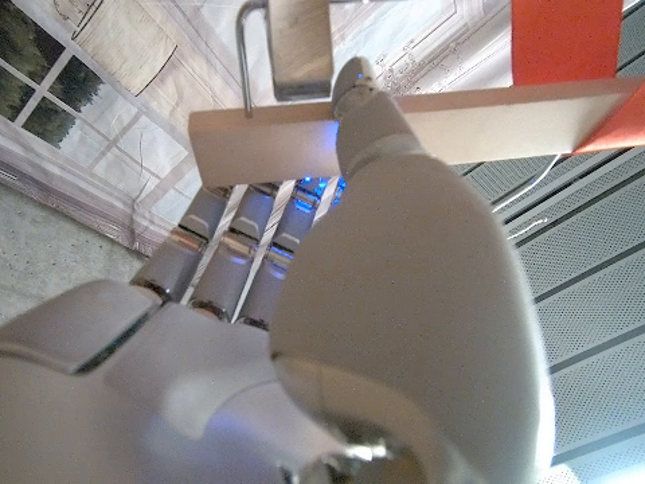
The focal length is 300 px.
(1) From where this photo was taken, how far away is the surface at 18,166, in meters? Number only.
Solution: 0.500
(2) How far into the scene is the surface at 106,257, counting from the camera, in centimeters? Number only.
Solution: 69.3
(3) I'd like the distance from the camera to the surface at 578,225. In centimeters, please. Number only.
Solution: 123.1
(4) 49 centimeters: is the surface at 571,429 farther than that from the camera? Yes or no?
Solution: yes
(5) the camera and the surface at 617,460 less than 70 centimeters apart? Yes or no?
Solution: no
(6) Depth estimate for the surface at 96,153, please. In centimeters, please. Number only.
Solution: 54.3
